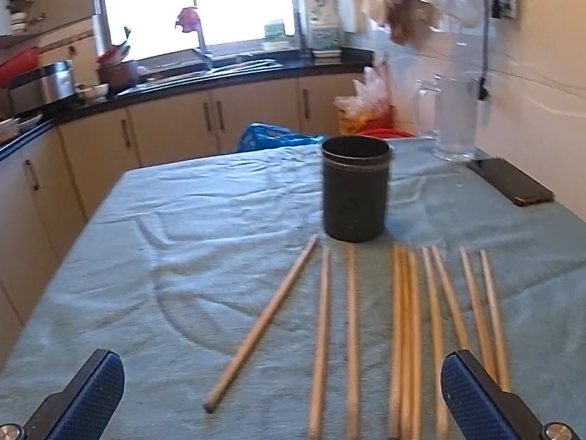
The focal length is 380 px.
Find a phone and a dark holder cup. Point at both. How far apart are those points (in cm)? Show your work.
Phone: pixel (525, 191), depth ~ 46.5 cm
Dark holder cup: pixel (356, 161), depth ~ 35.5 cm
Gap across the image ~ 28.4 cm
Depth gap = 46.5 - 35.5 = 11.0 cm
Total distance = sqrt(gap across the image**2 + depth gap**2) = sqrt(28.4**2 + 11.0**2) = 30.5 cm
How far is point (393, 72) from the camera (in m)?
1.262
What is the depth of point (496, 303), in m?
0.293
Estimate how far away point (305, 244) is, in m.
0.409
